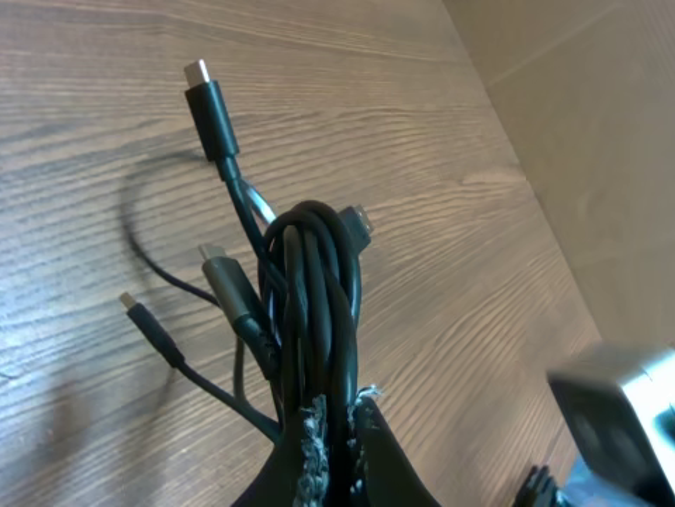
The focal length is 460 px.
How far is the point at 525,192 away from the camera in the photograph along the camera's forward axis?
2.730ft

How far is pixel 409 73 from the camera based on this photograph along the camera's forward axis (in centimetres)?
68.4

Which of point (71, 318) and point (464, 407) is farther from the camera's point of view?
point (464, 407)

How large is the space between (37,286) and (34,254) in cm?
2.0

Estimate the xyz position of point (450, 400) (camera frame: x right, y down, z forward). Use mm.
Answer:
(123, 160, 494)

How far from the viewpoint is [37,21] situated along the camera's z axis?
330mm

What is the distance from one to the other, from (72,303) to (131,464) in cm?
10.4

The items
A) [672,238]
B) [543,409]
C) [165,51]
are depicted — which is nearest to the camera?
[165,51]

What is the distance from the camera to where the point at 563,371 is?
146 millimetres

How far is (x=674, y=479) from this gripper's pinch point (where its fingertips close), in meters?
0.090

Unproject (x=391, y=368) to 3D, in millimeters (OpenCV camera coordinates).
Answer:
(54, 113, 451)

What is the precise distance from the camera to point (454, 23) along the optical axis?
0.882 metres

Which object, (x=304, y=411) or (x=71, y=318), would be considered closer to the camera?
(x=304, y=411)

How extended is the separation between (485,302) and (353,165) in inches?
10.24

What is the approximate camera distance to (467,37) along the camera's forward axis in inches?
34.40

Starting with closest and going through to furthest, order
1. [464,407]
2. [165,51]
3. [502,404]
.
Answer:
[165,51] → [464,407] → [502,404]

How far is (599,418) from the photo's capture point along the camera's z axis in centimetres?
13.2

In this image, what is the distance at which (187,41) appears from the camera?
0.417m

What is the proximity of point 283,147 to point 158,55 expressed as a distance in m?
0.133

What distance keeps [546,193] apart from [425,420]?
0.575 m

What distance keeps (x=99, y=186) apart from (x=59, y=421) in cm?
15.4

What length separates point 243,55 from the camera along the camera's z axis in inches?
18.11

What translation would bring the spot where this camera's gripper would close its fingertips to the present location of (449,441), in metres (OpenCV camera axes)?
(0.115, 0.161, 0.374)

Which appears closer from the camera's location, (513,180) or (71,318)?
(71,318)

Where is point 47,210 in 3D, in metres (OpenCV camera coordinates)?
(-0.184, -0.027, 0.293)

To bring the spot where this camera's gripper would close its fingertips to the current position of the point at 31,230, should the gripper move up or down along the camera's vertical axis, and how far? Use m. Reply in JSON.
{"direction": "up", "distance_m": 0.048}

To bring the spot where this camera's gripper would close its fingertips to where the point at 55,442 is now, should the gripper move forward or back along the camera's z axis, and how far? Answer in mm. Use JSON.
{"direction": "forward", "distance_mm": 161}
